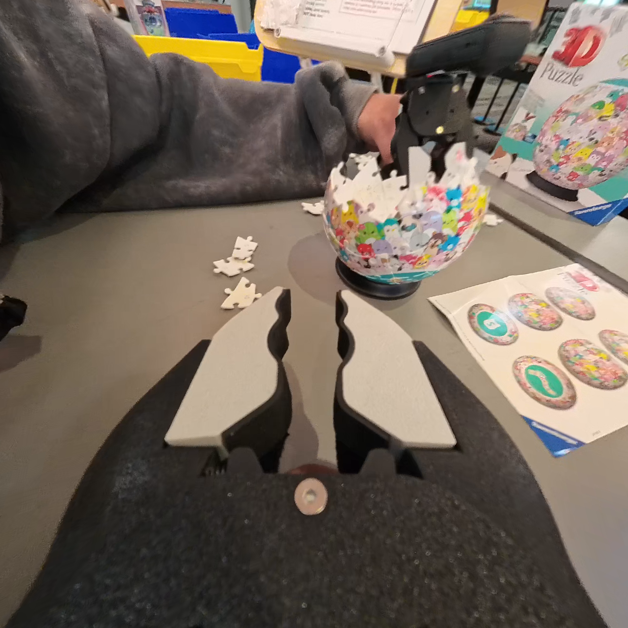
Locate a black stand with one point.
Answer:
(377, 285)

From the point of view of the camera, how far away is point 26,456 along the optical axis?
0.509 feet

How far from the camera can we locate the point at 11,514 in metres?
0.14

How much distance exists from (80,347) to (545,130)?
0.61 metres

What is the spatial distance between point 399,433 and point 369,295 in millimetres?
197

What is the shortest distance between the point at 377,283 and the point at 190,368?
204mm

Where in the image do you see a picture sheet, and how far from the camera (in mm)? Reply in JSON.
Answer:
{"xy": [543, 346], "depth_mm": 230}

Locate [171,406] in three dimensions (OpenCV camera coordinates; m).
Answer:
(-0.037, 0.024, 0.069)

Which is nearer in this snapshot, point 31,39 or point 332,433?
point 332,433

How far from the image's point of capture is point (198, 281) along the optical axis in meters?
0.25

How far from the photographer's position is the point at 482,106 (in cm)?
348.5

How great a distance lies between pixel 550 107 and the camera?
36.5 cm

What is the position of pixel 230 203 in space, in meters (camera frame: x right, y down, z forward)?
(-0.109, -0.143, 0.342)

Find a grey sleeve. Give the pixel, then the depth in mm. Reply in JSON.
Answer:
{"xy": [170, 119], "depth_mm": 301}

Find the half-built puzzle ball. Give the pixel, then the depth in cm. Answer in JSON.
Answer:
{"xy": [404, 224], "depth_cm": 17.8}

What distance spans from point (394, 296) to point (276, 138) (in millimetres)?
249

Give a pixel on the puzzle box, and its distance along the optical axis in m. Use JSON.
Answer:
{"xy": [577, 119], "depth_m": 0.346}

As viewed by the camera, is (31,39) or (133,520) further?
(31,39)

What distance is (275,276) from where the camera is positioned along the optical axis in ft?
0.87

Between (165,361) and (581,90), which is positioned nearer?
(165,361)

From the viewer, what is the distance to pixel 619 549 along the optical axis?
14.5 centimetres

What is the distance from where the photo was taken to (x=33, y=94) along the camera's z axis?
21.7cm
